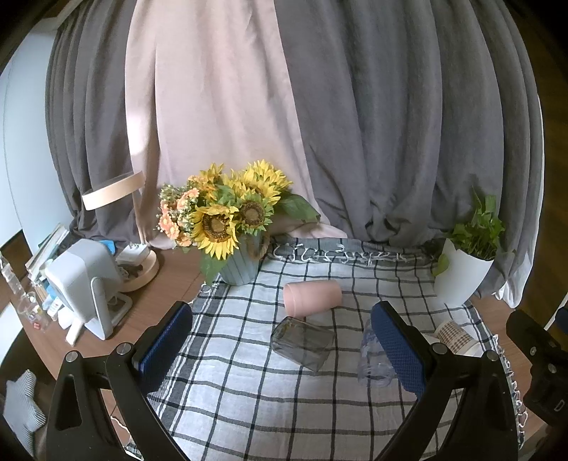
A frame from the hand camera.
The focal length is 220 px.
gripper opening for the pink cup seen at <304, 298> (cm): 6.6
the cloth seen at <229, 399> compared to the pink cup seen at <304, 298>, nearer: cloth
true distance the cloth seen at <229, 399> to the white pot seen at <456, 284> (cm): 51.3
